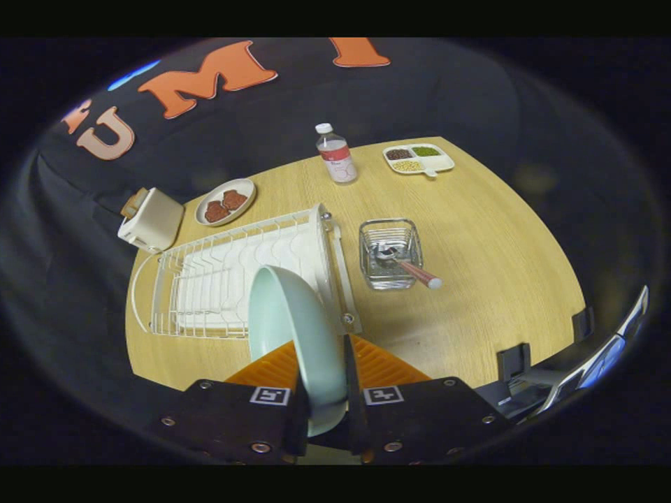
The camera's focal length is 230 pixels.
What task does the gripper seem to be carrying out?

Putting a dish in a rack

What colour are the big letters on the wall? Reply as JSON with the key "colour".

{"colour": "orange"}

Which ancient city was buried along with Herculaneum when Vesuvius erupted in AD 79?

Pompeii

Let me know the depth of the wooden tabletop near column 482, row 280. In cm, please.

~31.9 centimeters

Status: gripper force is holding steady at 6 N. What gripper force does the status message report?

The reported gripper force is 6 N.

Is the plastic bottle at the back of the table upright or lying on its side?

The bottle is standing upright.

